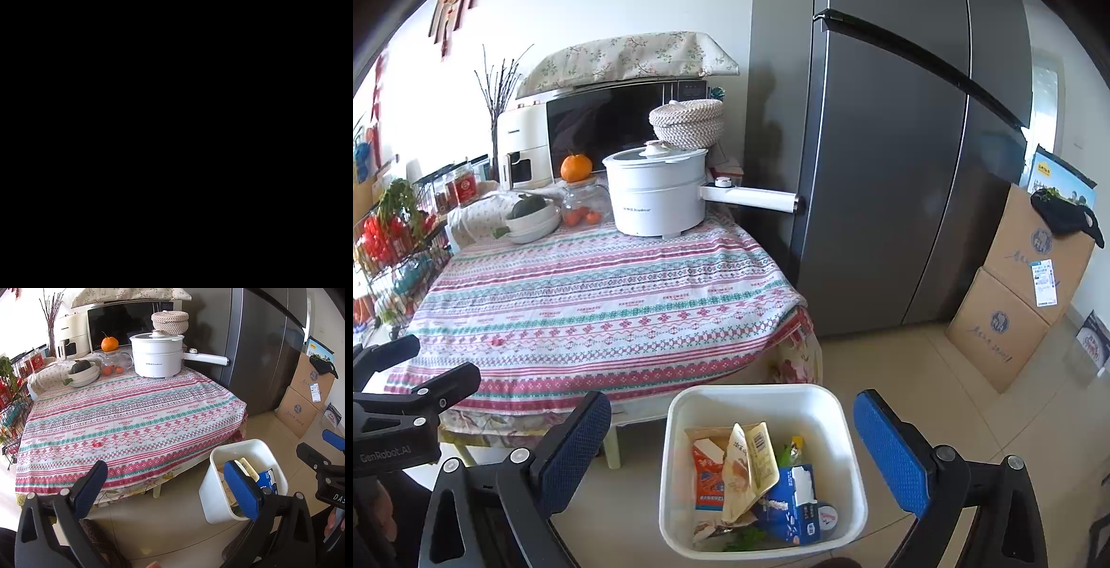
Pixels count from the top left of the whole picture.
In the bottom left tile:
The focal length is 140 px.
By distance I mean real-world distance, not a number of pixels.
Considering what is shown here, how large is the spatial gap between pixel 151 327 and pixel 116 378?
1.108 ft

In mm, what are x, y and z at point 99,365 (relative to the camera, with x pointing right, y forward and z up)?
(-357, 564, 305)

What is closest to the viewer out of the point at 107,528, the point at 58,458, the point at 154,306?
the point at 58,458

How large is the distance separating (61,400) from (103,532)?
560mm

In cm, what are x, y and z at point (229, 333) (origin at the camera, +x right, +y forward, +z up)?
(26.1, 47.2, 41.6)

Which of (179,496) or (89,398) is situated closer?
(89,398)

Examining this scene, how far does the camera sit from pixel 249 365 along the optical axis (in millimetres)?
552

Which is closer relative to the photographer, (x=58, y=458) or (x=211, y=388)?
(x=58, y=458)

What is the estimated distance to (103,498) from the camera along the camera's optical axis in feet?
0.869

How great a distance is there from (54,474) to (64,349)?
0.657 meters

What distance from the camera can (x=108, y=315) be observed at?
440 mm

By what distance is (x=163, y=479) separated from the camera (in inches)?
13.60

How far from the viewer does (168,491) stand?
533 mm

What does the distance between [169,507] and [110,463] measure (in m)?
0.340

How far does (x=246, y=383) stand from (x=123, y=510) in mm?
824

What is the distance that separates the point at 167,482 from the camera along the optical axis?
559 mm

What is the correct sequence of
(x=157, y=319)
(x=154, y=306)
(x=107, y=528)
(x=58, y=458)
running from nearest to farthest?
(x=58, y=458) < (x=107, y=528) < (x=157, y=319) < (x=154, y=306)

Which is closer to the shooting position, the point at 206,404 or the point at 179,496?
the point at 206,404

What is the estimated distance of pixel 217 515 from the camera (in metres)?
0.347

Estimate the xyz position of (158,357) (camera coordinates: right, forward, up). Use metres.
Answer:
(-0.053, 0.476, 0.268)

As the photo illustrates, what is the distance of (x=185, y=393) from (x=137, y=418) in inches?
7.85

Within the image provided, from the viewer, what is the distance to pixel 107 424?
35.9cm

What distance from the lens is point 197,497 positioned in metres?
0.516
